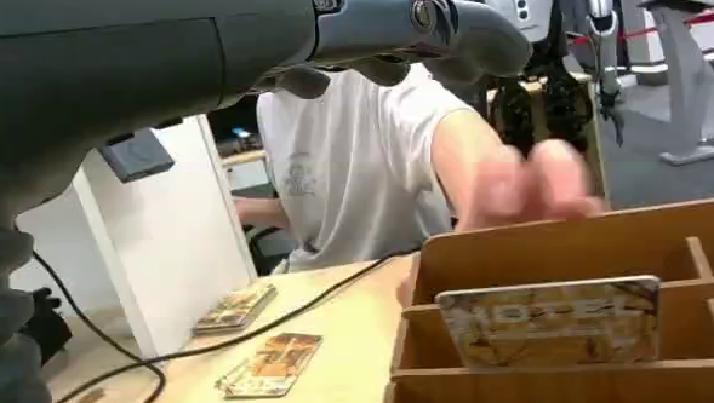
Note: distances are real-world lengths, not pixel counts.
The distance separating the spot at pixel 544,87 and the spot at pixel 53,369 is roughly 158 cm.
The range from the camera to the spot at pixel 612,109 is 171 cm.
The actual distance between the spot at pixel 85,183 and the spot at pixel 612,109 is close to 171 cm.
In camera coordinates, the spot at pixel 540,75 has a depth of 167 cm.
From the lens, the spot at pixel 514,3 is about 155 cm away.
